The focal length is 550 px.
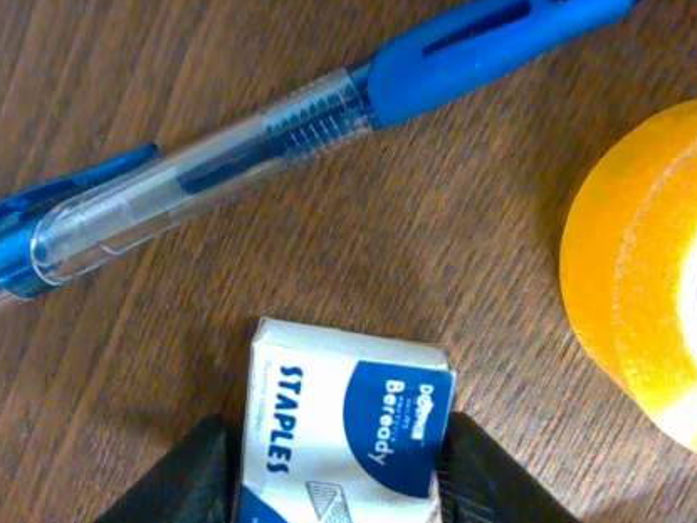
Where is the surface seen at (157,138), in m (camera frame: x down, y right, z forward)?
(-0.020, -0.031, 0.088)

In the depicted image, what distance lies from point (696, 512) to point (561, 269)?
57 mm

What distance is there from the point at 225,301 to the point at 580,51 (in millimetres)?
71

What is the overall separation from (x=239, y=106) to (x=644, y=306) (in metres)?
0.068

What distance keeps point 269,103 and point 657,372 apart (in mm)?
71

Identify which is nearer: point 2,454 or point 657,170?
point 657,170

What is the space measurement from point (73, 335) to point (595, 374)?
9.3cm

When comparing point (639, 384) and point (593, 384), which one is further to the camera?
point (593, 384)

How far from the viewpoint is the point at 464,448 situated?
0.261 ft

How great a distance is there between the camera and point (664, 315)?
0.076m

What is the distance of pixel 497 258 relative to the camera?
9.4 centimetres

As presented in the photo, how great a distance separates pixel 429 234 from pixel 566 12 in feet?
0.127

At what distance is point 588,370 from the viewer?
98 millimetres

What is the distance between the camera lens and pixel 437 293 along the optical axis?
9.5 centimetres

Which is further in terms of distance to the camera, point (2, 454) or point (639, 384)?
point (2, 454)

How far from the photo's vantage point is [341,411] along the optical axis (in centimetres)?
8.1

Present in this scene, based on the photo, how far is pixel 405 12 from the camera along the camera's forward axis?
3.32 inches

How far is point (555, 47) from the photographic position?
0.282 ft

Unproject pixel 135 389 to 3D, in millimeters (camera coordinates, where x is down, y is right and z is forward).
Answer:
(23, -38, 98)

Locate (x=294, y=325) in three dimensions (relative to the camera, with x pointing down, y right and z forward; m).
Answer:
(0.011, -0.009, 0.091)

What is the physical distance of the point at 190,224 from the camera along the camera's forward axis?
9.1cm
